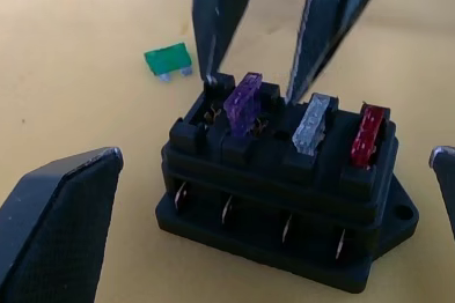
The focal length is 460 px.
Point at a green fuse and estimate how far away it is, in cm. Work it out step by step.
Pixel: (168, 60)
Edges: (149, 68), (189, 57)
Size in pixels = sqrt((189 - 149)**2 + (68 - 57)**2) = 41 px
Real size ~ 1.8 cm
Depth = focal length * real size / size in pixels = 460 * 1.8 / 41 = 20.2 cm
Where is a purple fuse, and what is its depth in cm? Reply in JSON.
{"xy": [243, 102], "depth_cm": 12.8}
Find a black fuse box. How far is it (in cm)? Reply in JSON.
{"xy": [280, 197], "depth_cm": 12.2}
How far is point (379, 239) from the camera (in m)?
0.130
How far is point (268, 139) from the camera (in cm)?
13.0
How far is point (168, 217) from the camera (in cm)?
13.8
